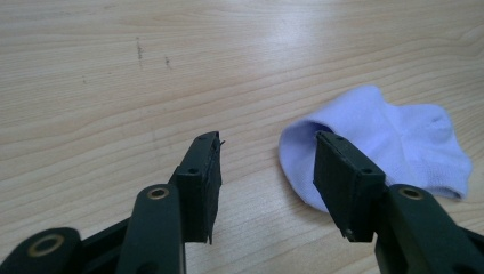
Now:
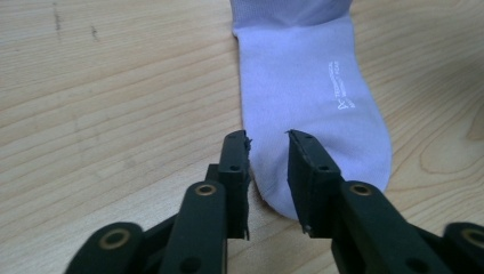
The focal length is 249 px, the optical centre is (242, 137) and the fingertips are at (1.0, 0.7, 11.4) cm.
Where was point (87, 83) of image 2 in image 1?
[162, 102]
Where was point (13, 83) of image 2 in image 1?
[106, 99]
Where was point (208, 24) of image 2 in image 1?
[262, 60]
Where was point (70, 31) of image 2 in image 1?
[149, 60]
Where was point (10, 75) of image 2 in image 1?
[104, 93]
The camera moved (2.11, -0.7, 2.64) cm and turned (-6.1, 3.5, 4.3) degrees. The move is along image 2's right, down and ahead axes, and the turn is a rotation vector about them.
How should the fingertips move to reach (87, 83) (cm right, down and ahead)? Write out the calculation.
Match in image 1: (162, 102)
Lens distortion: small
With the camera's turn undone = (162, 102) rotated by (6.1, -3.5, -4.3) degrees = (140, 80)
Disparity in x = 140 - 87 = 53 px
Pixels from centre = 140 - 242 = -102 px
Depth = (focal length * move right - pixels from centre * move ahead) / disparity = (249 * 2.11 - (-102) * 2.64) / 53 = (525.39 - (-269.28)) / 53 = 794.67 / 53 = 15.0 cm
Right of the camera = (x - centre x) * depth / focal length = (87 - 242) * 15.0 / 249 = -9.3 cm
Down from the camera = (y - centre y) * depth / focal length = (83 - 137) * 15.0 / 249 = -3.3 cm
From the fingertips = (right, down, depth) - fingertips = (-9.3, -3.3, 15.0) - (1.0, 0.7, 11.4) = (-10.3, -4.0, 3.6) cm
If I closed now, would that point be between the fingertips? no
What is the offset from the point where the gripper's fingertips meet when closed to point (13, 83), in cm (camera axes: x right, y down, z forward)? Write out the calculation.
Match in image 1: (106, 99)
Lens distortion: small
With the camera's turn undone = (106, 99) rotated by (6.1, -3.5, -4.3) degrees = (79, 81)
Disparity in x = 79 - 13 = 66 px
Pixels from centre = 79 - 242 = -163 px
Depth = (focal length * move right - pixels from centre * move ahead) / disparity = (249 * 2.11 - (-163) * 2.64) / 66 = (525.39 - (-430.32)) / 66 = 955.71 / 66 = 14.5 cm
Right of the camera ≈ -13.5 cm
Down from the camera ≈ -3.1 cm
From the fingertips = (right, down, depth) - fingertips = (-13.5, -3.1, 14.5) - (1.0, 0.7, 11.4) = (-14.5, -3.8, 3.1) cm
If I closed now, would that point be between the fingertips? no
